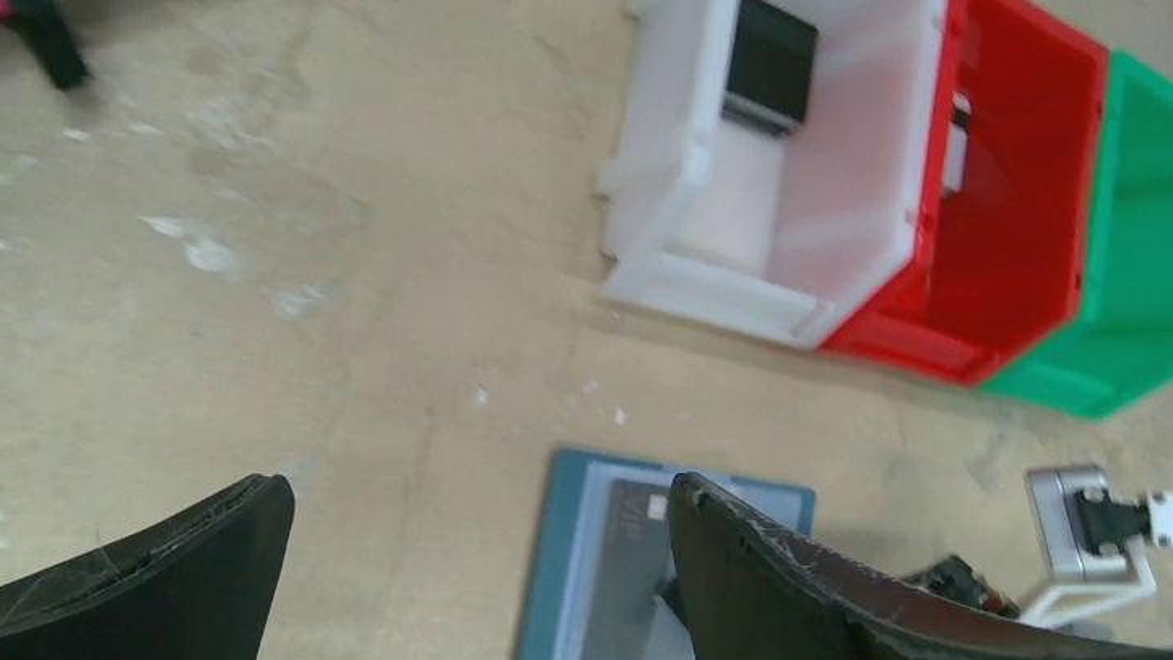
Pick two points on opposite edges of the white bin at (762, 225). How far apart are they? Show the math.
Actual size ≈ 13.1 cm
Opposite edges: (623, 128), (924, 167)
Size in the image = √((924 − 623)² + (167 − 128)²) = 304 px
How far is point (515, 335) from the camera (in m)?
0.32
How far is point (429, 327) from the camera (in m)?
0.30
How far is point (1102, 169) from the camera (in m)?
0.35
